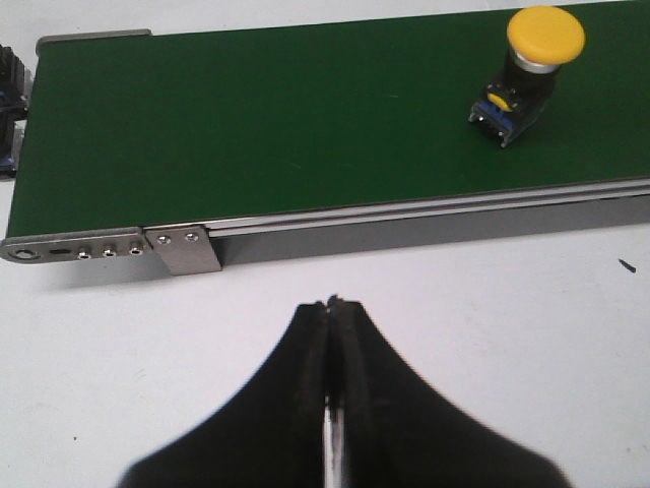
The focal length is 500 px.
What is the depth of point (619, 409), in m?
0.32
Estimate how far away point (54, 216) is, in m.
0.29
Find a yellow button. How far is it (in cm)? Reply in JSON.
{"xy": [544, 35], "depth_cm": 26.1}
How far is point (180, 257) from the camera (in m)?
0.32
